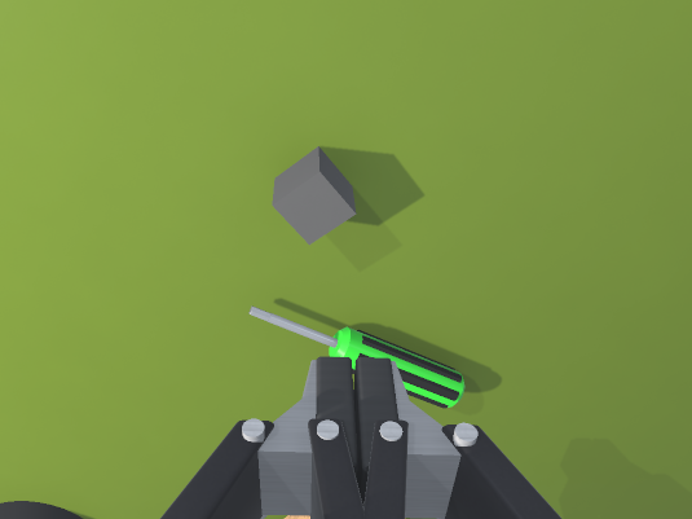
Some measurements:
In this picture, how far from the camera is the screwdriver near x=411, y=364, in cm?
Somewhere near 31.4cm.

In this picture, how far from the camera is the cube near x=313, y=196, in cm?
Somewhere near 24.4cm.

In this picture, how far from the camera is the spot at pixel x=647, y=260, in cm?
Somewhere near 30.4cm.

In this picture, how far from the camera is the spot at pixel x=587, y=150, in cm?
Somewhere near 26.8cm.

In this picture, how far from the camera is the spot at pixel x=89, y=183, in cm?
Somewhere near 26.2cm.

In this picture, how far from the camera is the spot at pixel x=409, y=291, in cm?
Somewhere near 30.7cm.

